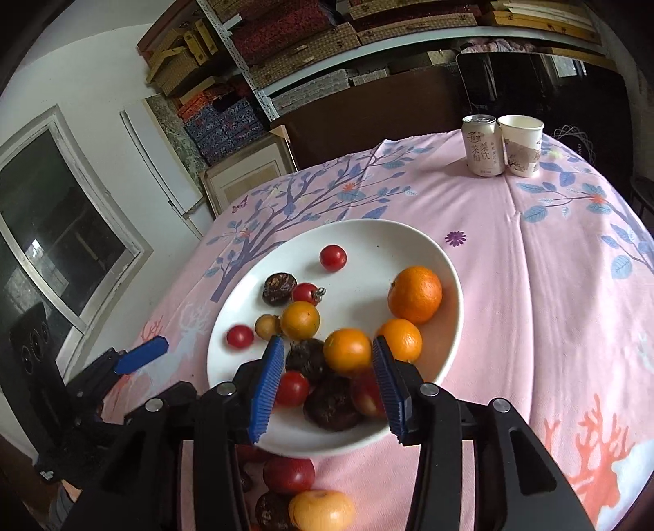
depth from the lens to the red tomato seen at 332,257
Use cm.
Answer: 27.6
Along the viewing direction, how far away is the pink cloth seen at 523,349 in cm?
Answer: 14.7
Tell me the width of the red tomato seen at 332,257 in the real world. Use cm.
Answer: 2.9
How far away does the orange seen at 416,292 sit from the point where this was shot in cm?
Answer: 17.7
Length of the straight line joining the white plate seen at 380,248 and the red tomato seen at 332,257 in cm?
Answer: 5.5
